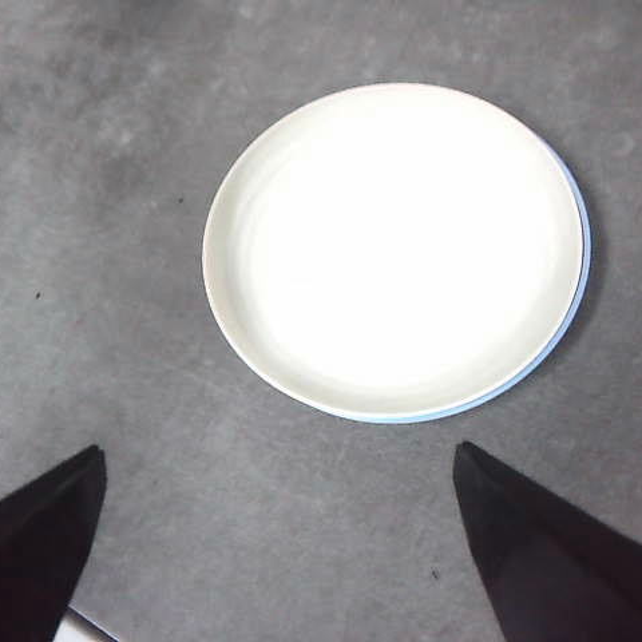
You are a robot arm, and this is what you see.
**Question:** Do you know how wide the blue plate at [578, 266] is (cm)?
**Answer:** Approx. 21.7 cm.

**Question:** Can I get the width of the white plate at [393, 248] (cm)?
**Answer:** Approx. 21.7 cm.

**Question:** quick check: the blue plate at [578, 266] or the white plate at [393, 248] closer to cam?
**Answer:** The blue plate.

